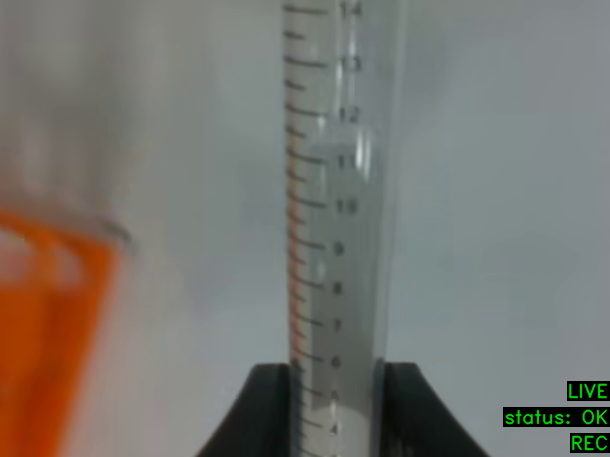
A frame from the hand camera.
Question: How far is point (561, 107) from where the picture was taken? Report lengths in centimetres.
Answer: 27.6 centimeters

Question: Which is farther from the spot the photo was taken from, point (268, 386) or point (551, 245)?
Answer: point (551, 245)

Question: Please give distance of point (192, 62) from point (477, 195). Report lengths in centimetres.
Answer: 13.2 centimeters

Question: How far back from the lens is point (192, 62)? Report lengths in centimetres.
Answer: 28.9 centimeters

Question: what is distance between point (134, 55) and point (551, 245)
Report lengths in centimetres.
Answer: 19.0 centimeters

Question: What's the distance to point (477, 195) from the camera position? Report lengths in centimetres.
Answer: 27.3 centimeters

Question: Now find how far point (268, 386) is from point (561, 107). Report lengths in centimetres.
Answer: 21.6 centimeters

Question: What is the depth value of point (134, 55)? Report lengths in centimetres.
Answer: 29.1 centimeters

